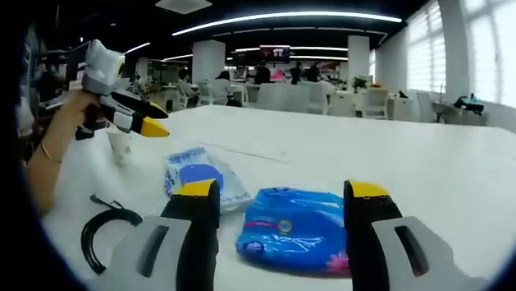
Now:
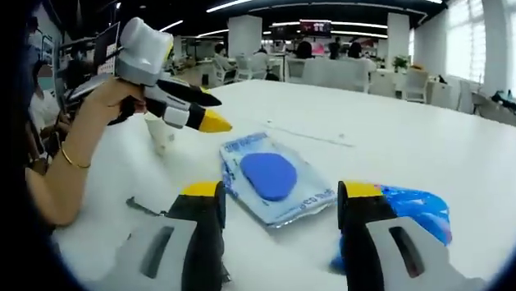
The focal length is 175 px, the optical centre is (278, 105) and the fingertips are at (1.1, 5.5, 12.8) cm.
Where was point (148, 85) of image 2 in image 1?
[103, 94]
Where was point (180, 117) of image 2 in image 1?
[125, 121]
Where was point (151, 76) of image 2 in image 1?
[105, 87]
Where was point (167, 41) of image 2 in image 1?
[120, 57]
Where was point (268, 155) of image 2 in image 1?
[203, 166]
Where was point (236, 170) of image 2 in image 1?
[176, 177]
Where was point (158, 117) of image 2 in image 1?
[112, 123]
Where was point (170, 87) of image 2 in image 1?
[123, 99]
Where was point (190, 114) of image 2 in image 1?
[133, 119]
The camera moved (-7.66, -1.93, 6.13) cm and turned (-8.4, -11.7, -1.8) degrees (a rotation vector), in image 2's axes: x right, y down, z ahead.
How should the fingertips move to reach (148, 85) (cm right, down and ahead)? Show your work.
In image 1: (103, 94)
Lens distortion: too large to triangulate
Depth by eye ≈ 17.0 cm
Right of the camera ≈ -16.1 cm
Down from the camera ≈ -2.5 cm
From the fingertips = (right, down, depth) - fingertips = (-16.1, -2.5, 17.0) - (1.1, 5.5, 12.8) = (-17.2, -8.0, 4.2) cm
Between the fingers? no
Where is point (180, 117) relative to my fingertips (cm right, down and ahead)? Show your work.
In image 1: (125, 121)
Lens distortion: too large to triangulate
Depth by eye ≈ 19.4 cm
Right of the camera ≈ -12.4 cm
Down from the camera ≈ 1.4 cm
From the fingertips = (right, down, depth) - fingertips = (-12.4, 1.4, 19.4) - (1.1, 5.5, 12.8) = (-13.5, -4.1, 6.6) cm
Between the fingers? no
